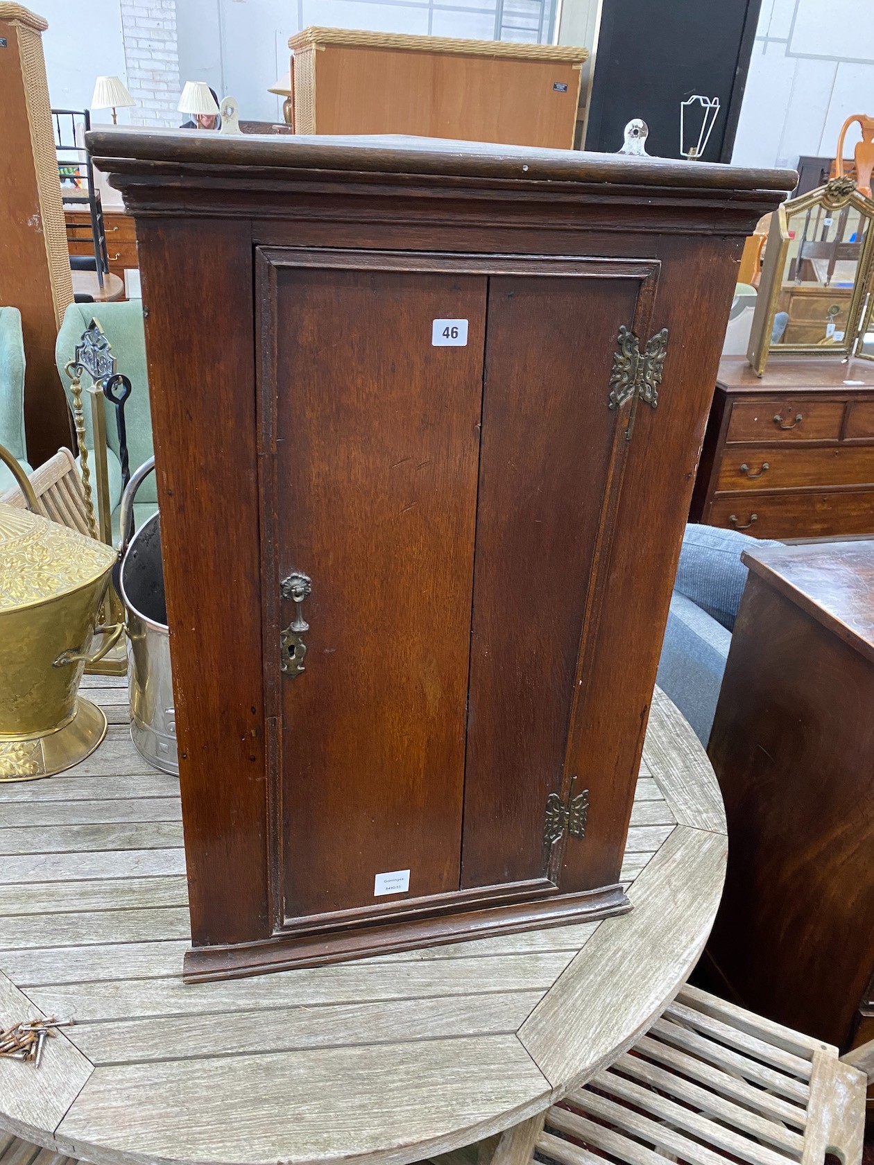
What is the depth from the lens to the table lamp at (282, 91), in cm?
486.1
